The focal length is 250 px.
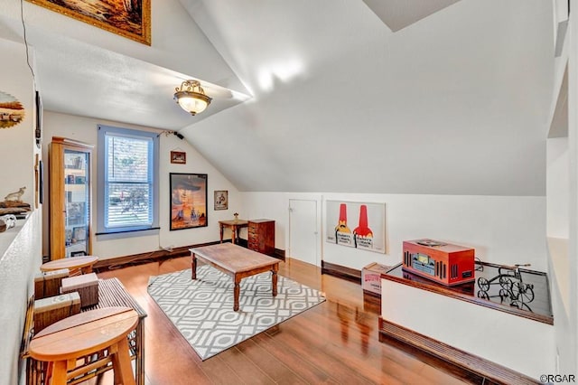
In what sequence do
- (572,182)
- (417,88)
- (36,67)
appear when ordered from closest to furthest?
(572,182) → (417,88) → (36,67)

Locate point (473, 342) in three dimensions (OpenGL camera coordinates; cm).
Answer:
(140, -114, -192)

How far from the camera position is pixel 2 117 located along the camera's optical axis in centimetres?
205

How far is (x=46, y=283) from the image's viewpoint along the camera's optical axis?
6.61ft

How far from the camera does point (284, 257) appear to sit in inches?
201

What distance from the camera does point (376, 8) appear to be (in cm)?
159

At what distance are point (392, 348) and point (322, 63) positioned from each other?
8.59 ft

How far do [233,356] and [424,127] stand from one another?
2657 mm

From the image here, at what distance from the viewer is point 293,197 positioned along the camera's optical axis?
4.95m

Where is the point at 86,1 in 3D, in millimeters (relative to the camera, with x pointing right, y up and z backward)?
(-1776, 1673, -2217)

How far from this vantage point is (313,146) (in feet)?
11.4

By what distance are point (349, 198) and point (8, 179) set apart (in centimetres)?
384

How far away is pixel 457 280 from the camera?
7.18 ft

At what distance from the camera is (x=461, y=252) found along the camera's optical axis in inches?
87.2

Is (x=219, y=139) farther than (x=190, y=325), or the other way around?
(x=219, y=139)

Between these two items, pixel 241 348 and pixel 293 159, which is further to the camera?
pixel 293 159

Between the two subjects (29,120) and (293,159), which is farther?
(293,159)

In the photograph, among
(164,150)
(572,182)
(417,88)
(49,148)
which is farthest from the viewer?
(164,150)

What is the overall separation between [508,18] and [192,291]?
396 centimetres

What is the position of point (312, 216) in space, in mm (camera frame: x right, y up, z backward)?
(421, -437, -4625)

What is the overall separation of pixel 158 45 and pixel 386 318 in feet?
11.6

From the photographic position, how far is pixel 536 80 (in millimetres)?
1688

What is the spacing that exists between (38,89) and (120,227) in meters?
2.48
